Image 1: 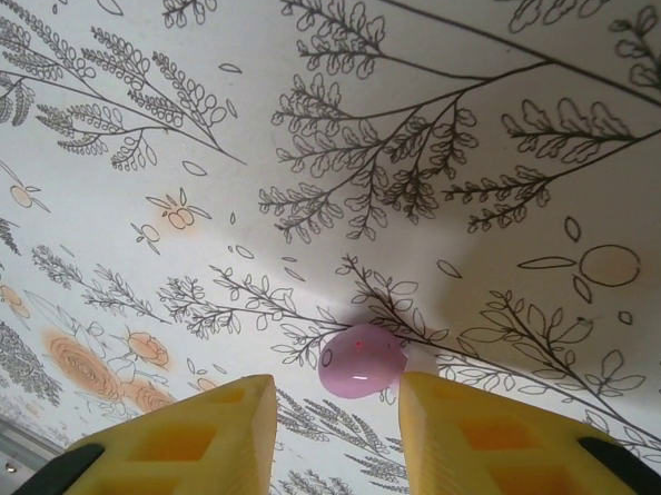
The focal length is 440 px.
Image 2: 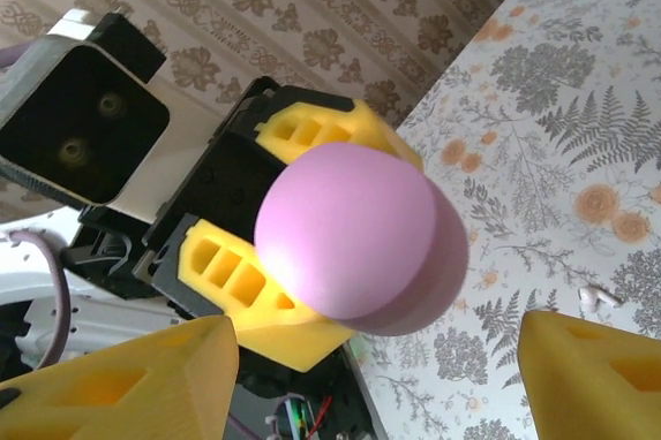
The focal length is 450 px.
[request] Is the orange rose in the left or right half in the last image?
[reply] right
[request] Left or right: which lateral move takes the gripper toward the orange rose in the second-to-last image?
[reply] left
